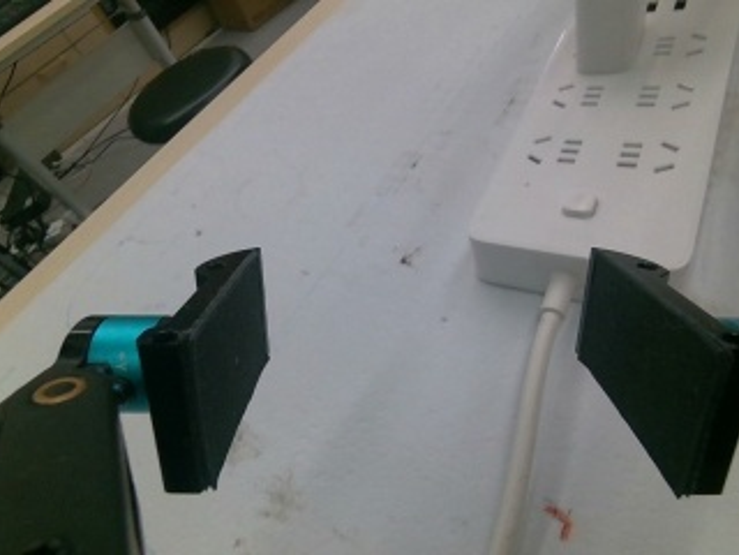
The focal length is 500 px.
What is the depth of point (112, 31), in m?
1.776
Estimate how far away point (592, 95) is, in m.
0.247
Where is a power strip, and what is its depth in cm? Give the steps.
Location: (601, 179)
Endpoints: (523, 123), (709, 160)
Size in the image = sqrt((709 - 523)^2 + (160 - 123)^2) = 190 px
Real size: about 8.3 cm
Depth = focal length * real size / size in the image = 500 * 8.3 / 190 = 21.8 cm
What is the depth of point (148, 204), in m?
0.377
